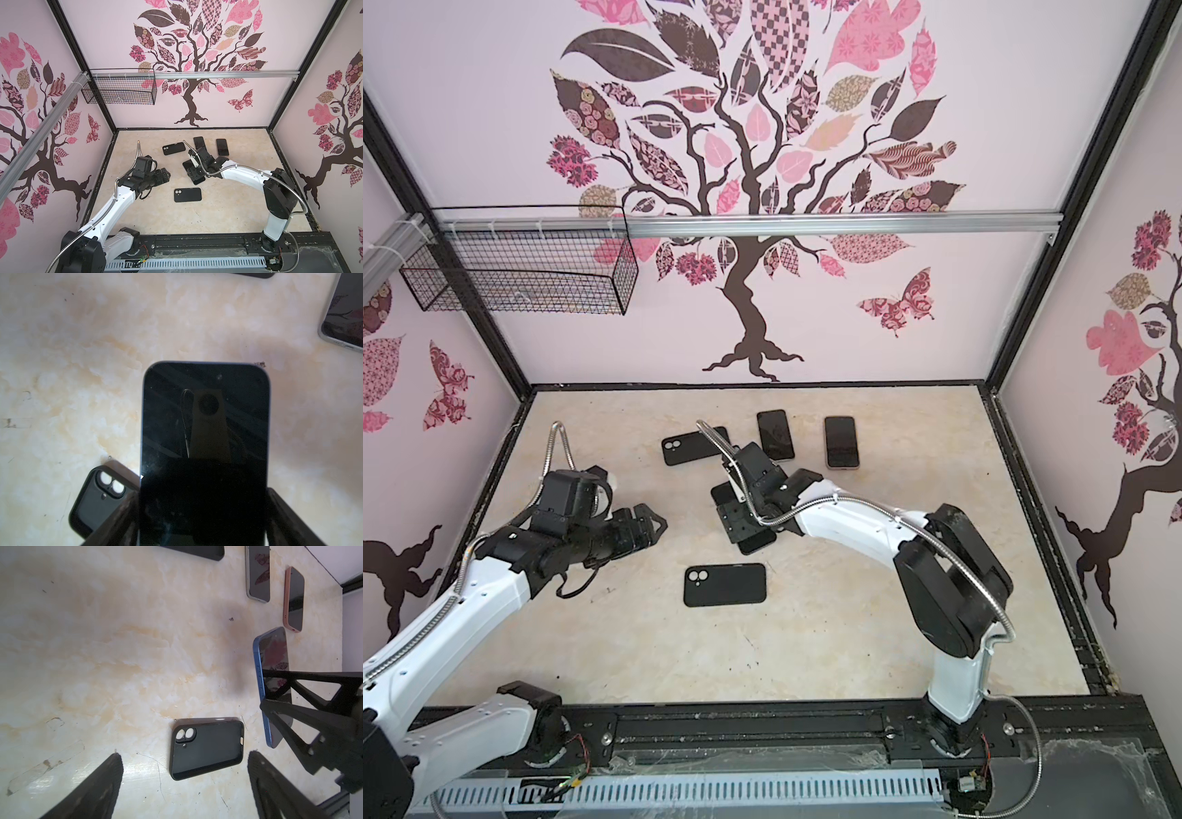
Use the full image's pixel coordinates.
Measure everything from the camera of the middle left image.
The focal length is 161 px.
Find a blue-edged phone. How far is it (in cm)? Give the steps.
Pixel: (205, 418)
Edges: (141, 458), (267, 462)
Size in the image = sqrt((267 - 141)^2 + (462 - 458)^2) = 126 px
Physical size ≈ 6.9 cm
Distance from the camera = focal length * physical size / size in the image = 161 * 6.9 / 126 = 8.8 cm
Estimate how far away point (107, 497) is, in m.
0.186
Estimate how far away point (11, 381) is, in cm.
21.8
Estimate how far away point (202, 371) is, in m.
0.088
